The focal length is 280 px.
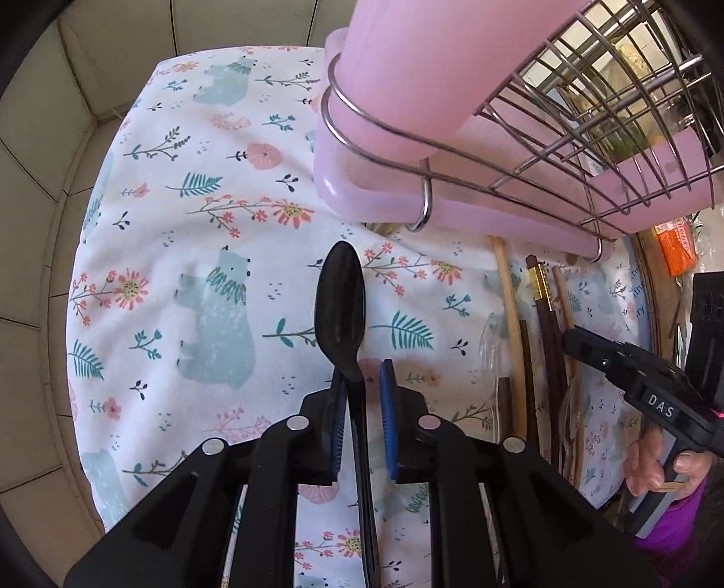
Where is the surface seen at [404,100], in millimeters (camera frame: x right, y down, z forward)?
(14, -67, 75)

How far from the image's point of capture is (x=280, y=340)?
12.0cm

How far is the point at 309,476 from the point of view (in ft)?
0.213

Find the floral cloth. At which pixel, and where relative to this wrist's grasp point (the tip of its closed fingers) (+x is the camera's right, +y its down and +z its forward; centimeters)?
(190,226), offset (-8.4, -7.0, -1.6)

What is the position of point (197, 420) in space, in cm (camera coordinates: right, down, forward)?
(-7.3, 5.4, 9.9)

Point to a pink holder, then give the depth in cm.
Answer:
(407,68), 6.2 cm

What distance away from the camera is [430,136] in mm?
95

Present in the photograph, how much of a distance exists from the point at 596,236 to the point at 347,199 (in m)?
0.197

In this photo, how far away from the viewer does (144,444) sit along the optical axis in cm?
8.5

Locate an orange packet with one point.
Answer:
(677, 247)

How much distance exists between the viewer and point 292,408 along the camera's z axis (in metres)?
0.115

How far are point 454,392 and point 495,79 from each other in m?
0.145

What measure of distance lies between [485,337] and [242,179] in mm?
159

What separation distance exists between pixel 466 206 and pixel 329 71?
0.089 metres

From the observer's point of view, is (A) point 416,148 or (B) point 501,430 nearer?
(A) point 416,148

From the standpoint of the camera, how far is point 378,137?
9.6 cm

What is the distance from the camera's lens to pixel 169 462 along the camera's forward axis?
0.288ft

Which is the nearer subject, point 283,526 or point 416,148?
point 283,526

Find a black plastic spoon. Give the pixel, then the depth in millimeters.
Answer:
(340, 308), 117 millimeters

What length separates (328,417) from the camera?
82 millimetres

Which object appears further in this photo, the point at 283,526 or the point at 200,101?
the point at 200,101
